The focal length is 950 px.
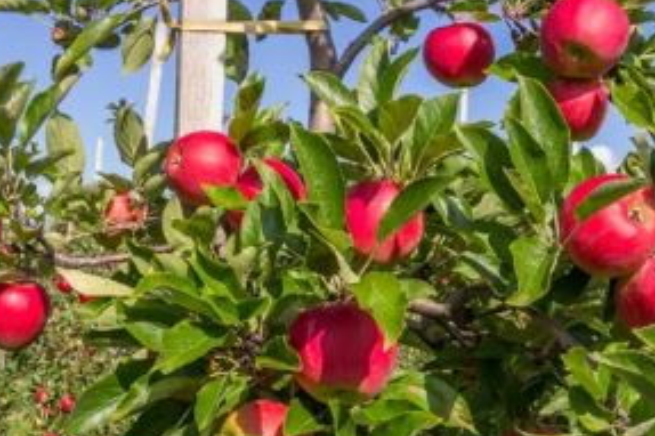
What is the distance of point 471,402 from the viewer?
1.25 metres

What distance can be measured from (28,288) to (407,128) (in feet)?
2.14

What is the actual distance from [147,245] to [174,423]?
0.88 ft

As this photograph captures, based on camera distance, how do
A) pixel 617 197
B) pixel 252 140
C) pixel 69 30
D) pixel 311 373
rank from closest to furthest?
1. pixel 617 197
2. pixel 311 373
3. pixel 252 140
4. pixel 69 30

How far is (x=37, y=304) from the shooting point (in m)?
1.45

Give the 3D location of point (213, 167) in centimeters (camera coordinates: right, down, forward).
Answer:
(-15, -7, 131)

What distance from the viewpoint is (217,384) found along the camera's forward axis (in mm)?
1073

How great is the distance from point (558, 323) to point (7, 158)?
0.74 meters

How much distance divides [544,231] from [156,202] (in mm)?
703

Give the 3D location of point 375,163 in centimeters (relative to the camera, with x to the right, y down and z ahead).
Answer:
(6, -7, 124)

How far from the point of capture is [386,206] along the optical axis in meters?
1.13

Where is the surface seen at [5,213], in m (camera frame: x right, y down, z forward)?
(-0.42, 0.00, 1.25)

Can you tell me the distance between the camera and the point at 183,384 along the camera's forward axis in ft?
3.83

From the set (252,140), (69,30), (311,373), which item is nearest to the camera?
(311,373)

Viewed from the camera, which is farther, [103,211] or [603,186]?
[103,211]

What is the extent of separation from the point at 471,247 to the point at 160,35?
0.70 meters

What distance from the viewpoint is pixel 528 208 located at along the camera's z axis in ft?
3.52

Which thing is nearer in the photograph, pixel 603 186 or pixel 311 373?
pixel 603 186

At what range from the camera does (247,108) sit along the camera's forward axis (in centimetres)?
134

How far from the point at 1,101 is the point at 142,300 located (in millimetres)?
359

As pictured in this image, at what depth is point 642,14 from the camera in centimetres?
147

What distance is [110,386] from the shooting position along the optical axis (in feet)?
3.81
